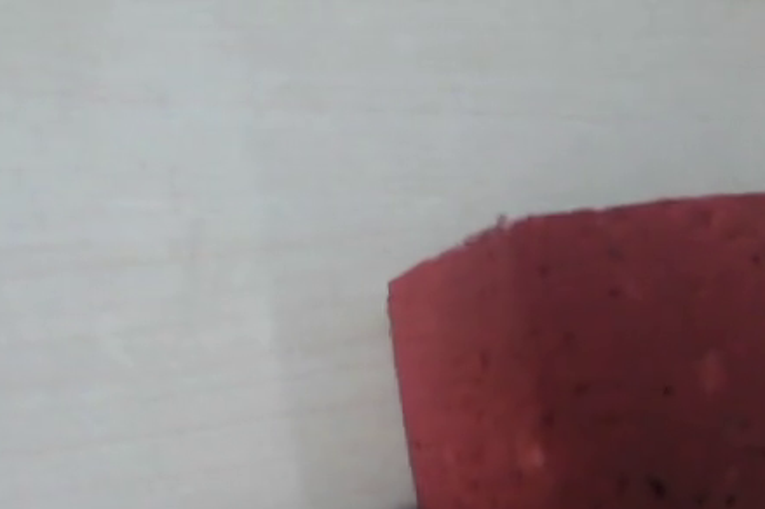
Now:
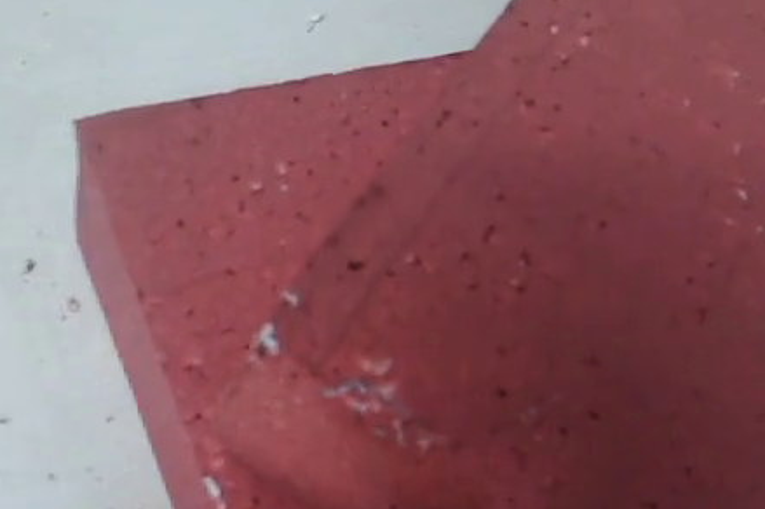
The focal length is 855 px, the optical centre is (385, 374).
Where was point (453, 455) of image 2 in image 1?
moved
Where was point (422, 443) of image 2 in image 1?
moved
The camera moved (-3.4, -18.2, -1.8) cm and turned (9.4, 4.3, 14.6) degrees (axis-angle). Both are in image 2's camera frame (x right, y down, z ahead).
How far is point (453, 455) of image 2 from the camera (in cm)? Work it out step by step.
In image 1: it moved, so can't triangulate
Estimated depth ≈ 11.2 cm
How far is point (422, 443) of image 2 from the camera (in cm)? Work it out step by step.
In image 1: it moved, so can't triangulate
Estimated depth ≈ 11.2 cm
